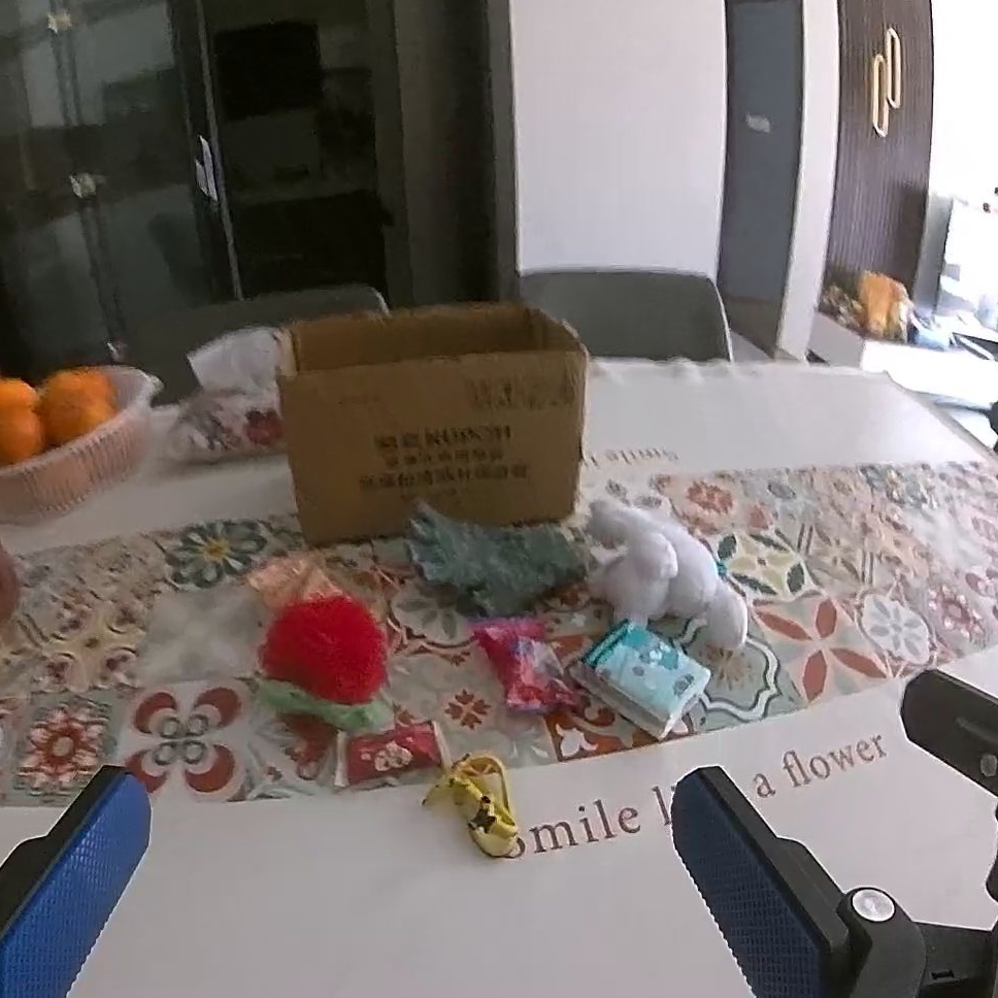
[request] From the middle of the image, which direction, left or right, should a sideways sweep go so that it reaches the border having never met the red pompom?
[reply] right
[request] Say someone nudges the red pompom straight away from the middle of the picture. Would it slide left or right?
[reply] left
